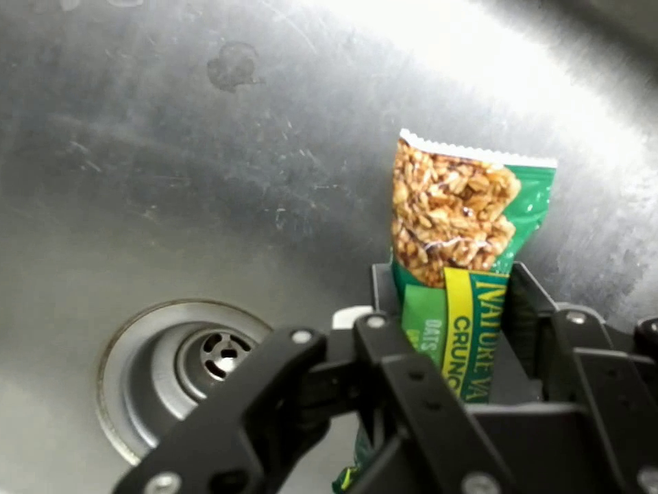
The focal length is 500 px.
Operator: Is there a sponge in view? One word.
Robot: No
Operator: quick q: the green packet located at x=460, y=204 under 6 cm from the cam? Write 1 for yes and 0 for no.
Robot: 0
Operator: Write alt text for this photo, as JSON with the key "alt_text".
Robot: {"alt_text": "A black robotic gripper holding a green granola bar packet over a metal sink."}
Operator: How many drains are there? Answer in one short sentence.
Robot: There is one drain.
